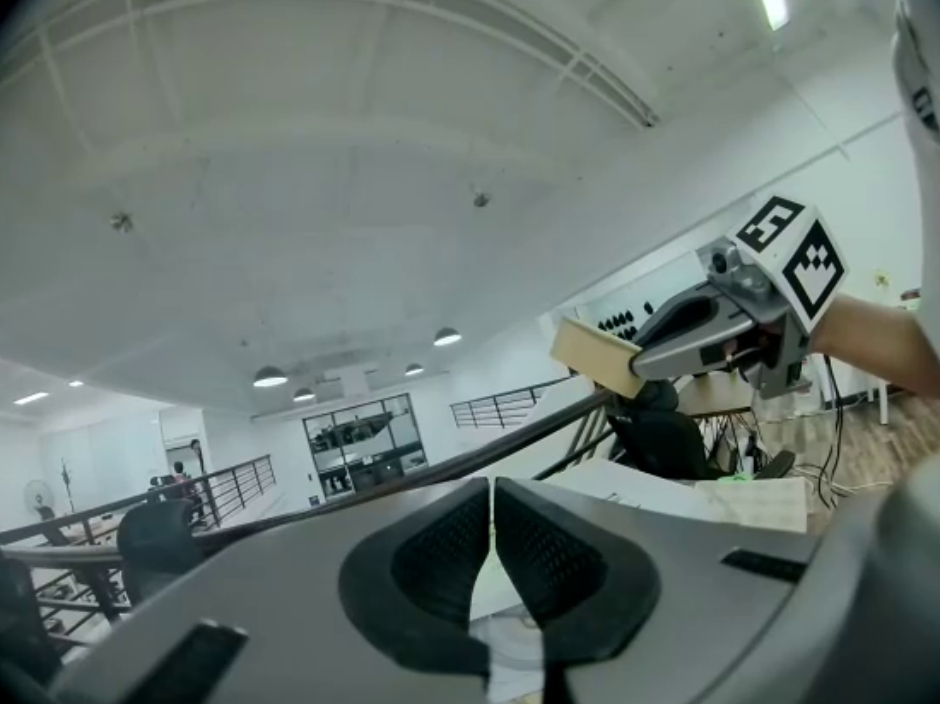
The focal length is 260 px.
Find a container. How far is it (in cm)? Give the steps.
Location: (593, 357)
Edge pixels: (554, 336), (638, 376)
Apparent size = √((638 − 554)² + (376 − 336)²) = 93 px
Real size ≈ 8.9 cm
Distance = focal length × real size ÷ apparent size = 260 × 8.9 ÷ 93 = 24.9 cm
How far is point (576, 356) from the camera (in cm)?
24.3
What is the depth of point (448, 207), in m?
3.074
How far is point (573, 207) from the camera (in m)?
3.594
